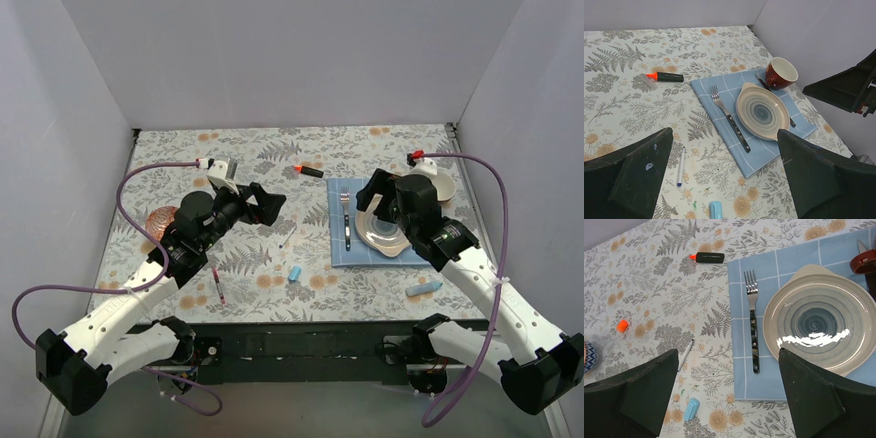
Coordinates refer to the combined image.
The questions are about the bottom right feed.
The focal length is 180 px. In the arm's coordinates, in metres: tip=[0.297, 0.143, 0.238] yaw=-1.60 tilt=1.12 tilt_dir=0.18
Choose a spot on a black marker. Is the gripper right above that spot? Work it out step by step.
Black marker: at (708, 258)
Where the gripper would land: (775, 361)
Gap right in the picture ≈ -0.147 m
Gap up in the picture ≈ 0.253 m
Picture right, in the arm's axes = (cos(yaw), sin(yaw)) = (cos(-1.60), sin(-1.60)) = (-0.029, -1.000)
Picture up, in the arm's axes = (-sin(yaw), cos(yaw)) = (1.000, -0.029)
Move = gap right * picture right + gap up * picture up = -0.147 * (-0.029, -1.000) + 0.253 * (1.000, -0.029) = (0.257, 0.140) m
New position = tip + move = (0.297, 0.143) + (0.257, 0.140) = (0.554, 0.283) m
Length of the move = sqrt(0.257^2 + 0.140^2) = 0.293 m
Lined up (within 0.02 m)? 0.293 >= 0.02, so no
